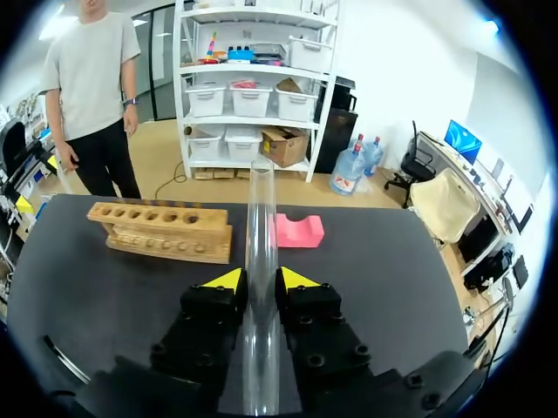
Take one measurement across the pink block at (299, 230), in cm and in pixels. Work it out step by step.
Actual size ~ 4.8 cm
Edges: (299, 247), (300, 219)
Size in the image = sqrt((300 - 299)**2 + (247 - 219)**2) = 28 px
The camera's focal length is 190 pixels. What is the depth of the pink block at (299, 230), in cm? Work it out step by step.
Depth = focal length * actual size / size in the image = 190 * 4.8 / 28 = 32.6 cm
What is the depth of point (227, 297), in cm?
7.2
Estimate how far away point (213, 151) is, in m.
1.477
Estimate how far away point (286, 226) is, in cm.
28.8
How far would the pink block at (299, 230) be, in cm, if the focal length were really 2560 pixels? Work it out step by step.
Depth = focal length * actual size / size in the image = 2560 * 4.8 / 28 = 438.9 cm
